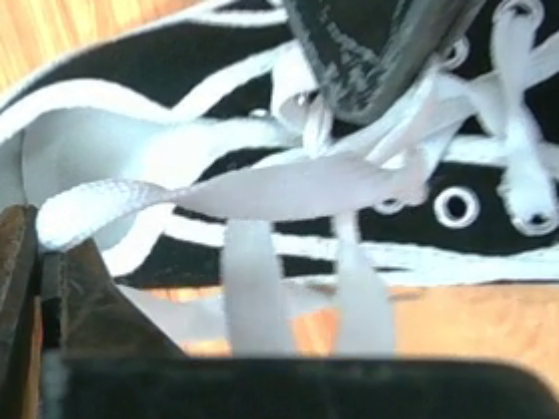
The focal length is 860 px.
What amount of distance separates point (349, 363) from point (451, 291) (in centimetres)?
22.7

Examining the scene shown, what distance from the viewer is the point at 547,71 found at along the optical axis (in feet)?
0.632

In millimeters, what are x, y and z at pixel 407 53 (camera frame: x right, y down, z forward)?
(20, -25, 144)

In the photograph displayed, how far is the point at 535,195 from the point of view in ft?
0.620

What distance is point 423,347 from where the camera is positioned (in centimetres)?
26.6

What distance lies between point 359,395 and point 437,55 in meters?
0.124

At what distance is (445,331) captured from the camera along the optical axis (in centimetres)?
26.1

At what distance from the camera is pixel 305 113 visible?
195 millimetres

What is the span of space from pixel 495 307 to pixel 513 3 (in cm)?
9.4

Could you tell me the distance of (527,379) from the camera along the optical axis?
1.48 inches

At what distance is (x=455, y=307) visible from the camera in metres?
0.259

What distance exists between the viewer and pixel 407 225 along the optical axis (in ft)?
0.661

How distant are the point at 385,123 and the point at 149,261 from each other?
6.5cm

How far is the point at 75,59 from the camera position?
8.84 inches

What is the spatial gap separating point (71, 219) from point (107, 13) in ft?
0.612

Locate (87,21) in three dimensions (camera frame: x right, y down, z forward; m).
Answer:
(-0.068, -0.067, 0.296)

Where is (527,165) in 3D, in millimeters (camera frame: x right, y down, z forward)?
(48, -10, 189)
